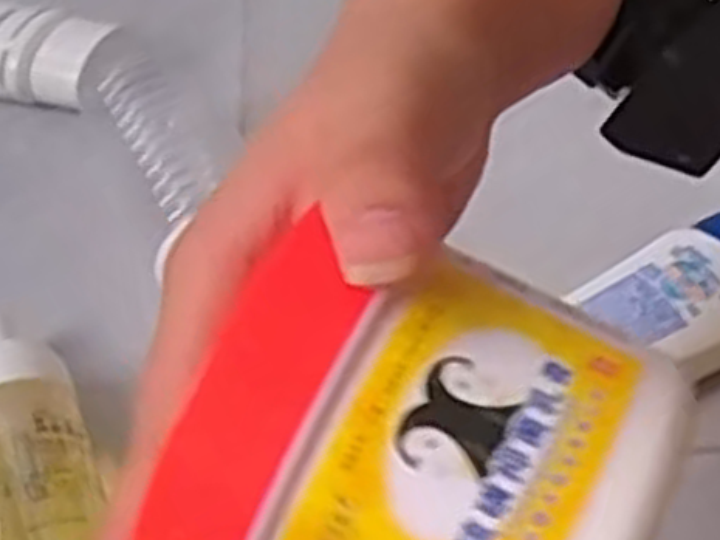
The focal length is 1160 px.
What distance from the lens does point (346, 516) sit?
0.167m

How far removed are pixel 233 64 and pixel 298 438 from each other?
1.557 feet

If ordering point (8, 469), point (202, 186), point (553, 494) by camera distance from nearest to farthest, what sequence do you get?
point (553, 494) < point (8, 469) < point (202, 186)

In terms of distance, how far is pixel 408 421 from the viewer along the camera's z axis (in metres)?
0.169

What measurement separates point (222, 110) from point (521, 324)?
0.419 meters

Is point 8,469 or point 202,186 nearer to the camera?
point 8,469

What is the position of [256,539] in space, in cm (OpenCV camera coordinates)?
(-1.5, 3.9, 16.9)

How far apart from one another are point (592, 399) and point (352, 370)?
0.036 m

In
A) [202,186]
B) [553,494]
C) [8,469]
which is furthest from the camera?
[202,186]

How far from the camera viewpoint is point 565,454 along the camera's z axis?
16.8 cm

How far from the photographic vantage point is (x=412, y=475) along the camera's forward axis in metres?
0.167

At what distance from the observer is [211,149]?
0.562 meters

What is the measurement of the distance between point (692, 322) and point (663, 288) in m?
0.017

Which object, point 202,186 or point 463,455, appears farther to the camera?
point 202,186

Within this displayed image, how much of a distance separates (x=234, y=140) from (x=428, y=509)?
0.423 metres

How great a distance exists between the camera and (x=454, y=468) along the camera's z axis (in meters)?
0.167

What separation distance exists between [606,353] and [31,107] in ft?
1.505

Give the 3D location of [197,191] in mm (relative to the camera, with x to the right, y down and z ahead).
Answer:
(-77, -37, 550)

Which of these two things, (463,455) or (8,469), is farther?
(8,469)

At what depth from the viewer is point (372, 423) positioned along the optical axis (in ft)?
0.552

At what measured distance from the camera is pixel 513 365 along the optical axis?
17.5cm

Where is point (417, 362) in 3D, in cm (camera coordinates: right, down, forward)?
(0.8, 1.4, 17.2)

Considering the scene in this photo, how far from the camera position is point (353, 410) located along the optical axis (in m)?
0.168
